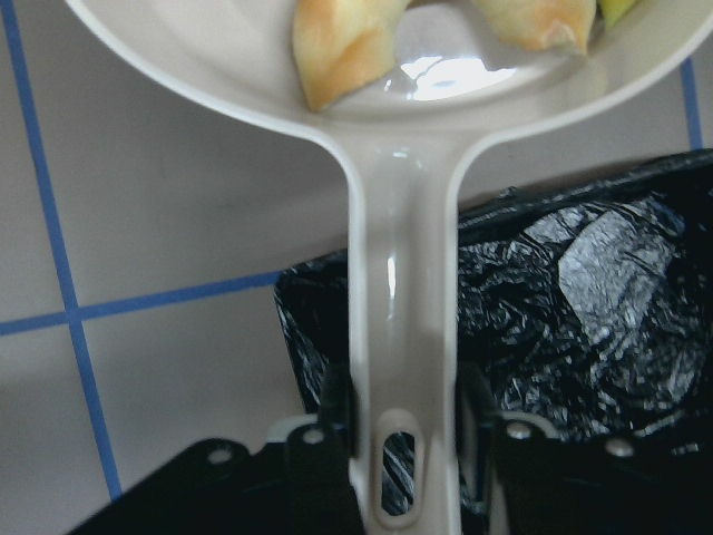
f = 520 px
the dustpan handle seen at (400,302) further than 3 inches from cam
Yes
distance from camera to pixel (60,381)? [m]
0.380 metres
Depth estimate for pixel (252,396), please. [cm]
38.1 centimetres
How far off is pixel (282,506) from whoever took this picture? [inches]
3.2 inches
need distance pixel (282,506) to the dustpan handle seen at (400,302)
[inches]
3.2 inches
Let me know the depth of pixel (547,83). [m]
0.200 metres
